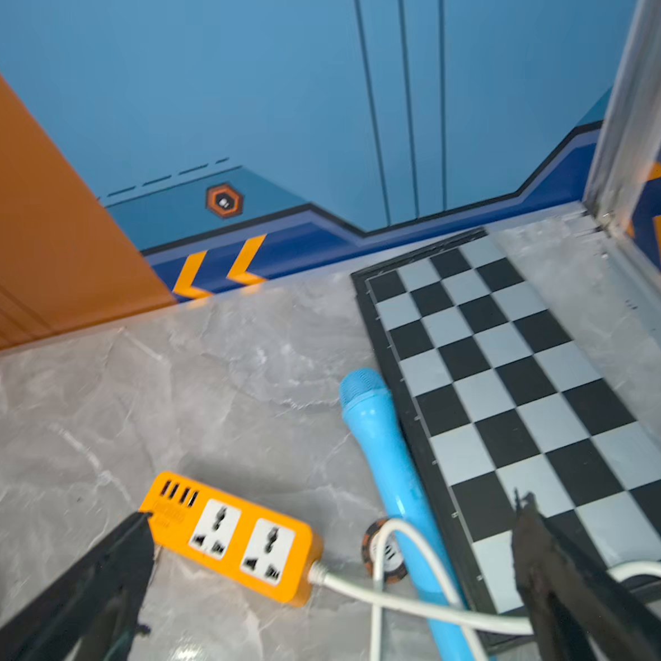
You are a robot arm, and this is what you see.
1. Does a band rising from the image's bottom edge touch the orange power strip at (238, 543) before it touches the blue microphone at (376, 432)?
yes
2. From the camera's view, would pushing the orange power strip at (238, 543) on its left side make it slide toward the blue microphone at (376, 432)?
yes
